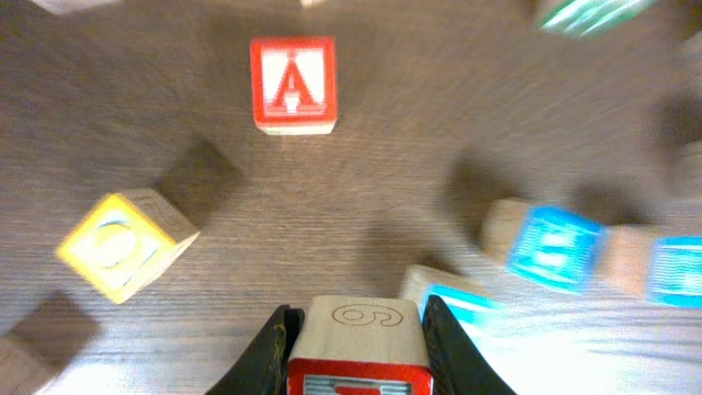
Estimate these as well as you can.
Relative to the camera, the surface at (183, 214) sits at a depth of 164 millimetres.
The estimated depth of the surface at (506, 189) from the camera is 176 millimetres.
In camera coordinates, the surface at (23, 286) has a depth of 161 millimetres.
Depth-wise, of the surface at (127, 240) and the surface at (510, 92), the nearer is the surface at (127, 240).
Looking through the camera, the surface at (217, 132) is about 163 millimetres away.
